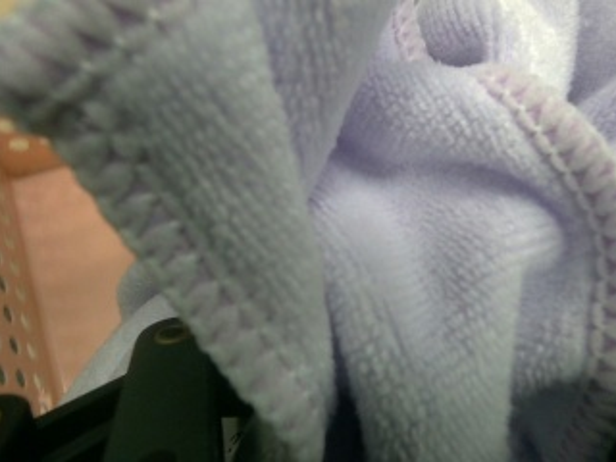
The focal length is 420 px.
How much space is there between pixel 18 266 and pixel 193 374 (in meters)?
0.21

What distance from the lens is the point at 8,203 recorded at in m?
0.25

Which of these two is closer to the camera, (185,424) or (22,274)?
(185,424)

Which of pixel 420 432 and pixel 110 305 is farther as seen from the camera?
pixel 110 305

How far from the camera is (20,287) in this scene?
22.6cm

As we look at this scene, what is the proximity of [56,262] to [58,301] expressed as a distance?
0.02 meters

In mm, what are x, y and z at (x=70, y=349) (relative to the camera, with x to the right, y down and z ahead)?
(-126, 63, 232)

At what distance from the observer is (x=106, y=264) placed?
0.26 m

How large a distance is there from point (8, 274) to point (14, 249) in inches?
0.87

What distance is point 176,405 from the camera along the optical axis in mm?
62

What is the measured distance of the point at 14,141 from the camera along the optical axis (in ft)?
0.82

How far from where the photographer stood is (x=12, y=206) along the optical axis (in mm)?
252

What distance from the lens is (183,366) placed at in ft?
0.23

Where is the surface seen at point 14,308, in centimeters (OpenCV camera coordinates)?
(-13.9, 3.7, 21.1)

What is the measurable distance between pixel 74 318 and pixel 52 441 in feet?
0.64

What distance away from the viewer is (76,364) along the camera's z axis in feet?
0.76

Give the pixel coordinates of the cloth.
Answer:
(437, 253)
